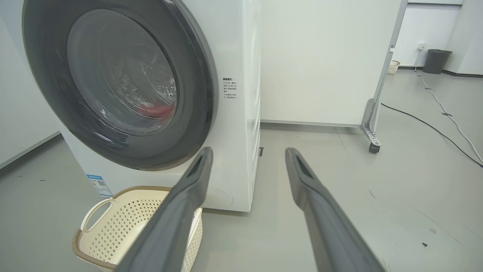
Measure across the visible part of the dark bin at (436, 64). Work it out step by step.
Physical size ≈ 25.6 cm
Endpoints: (434, 73), (440, 50)
Size in the image = √((440 − 434)² + (73 − 50)²) = 24 px
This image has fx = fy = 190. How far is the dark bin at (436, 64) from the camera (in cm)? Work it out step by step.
Depth = focal length × physical size / size in the image = 190 × 25.6 / 24 = 202.7 cm
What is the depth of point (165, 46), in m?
0.348
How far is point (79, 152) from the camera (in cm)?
57.0
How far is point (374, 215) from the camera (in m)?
0.620
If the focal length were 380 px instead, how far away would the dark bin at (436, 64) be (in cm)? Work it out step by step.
Depth = focal length × physical size / size in the image = 380 × 25.6 / 24 = 405.3 cm
